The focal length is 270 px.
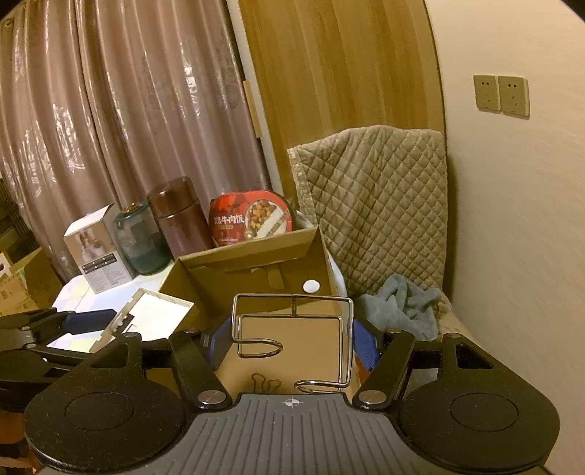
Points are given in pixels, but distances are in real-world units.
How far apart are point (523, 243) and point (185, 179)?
79.5 cm

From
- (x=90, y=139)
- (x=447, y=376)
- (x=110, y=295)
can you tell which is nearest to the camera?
(x=447, y=376)

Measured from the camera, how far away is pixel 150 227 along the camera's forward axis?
0.594m

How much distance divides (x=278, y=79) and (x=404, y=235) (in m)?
0.509

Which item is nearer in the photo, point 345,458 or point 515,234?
point 345,458

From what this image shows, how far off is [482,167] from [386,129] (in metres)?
0.274

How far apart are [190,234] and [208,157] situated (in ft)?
3.001

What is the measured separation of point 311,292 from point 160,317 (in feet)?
0.857

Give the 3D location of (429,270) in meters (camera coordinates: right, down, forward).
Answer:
(0.412, 0.053, 0.744)

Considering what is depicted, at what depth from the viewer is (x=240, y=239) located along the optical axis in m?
0.605

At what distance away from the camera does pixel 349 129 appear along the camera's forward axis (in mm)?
599

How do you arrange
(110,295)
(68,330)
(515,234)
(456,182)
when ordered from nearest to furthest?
(68,330) < (515,234) < (110,295) < (456,182)

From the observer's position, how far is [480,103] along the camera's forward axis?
471mm

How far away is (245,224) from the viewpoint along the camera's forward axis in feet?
1.929

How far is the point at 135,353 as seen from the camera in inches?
2.80

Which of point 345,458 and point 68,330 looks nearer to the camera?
point 345,458

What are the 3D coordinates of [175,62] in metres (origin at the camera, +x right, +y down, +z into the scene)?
(-0.598, -0.984, 1.074)

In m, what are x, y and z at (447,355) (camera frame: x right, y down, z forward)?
(0.048, 0.031, 0.070)

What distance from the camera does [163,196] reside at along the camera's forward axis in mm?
528

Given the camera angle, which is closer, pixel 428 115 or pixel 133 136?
pixel 428 115

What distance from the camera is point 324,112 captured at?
59.4cm

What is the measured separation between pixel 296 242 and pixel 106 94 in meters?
1.502

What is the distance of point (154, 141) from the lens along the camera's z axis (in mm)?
1311
